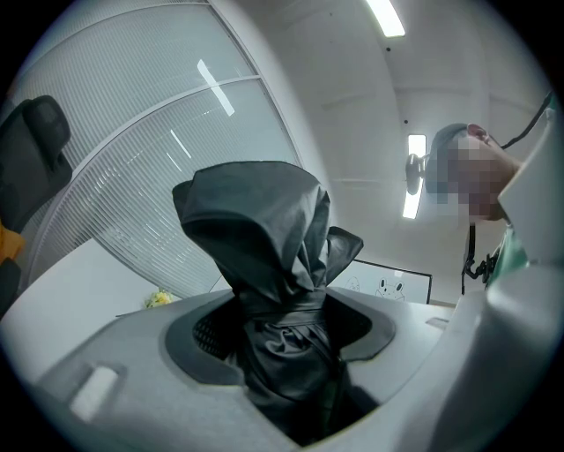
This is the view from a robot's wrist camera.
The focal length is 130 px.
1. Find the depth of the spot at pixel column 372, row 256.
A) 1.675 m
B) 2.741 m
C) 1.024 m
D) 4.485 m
B
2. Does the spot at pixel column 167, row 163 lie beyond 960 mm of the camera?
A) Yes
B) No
B
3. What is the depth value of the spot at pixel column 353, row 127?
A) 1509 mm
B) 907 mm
A
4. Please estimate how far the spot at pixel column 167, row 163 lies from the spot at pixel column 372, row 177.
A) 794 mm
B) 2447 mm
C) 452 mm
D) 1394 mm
B
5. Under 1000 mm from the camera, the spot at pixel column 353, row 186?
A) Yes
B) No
B
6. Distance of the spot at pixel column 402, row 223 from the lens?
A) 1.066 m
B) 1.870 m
B
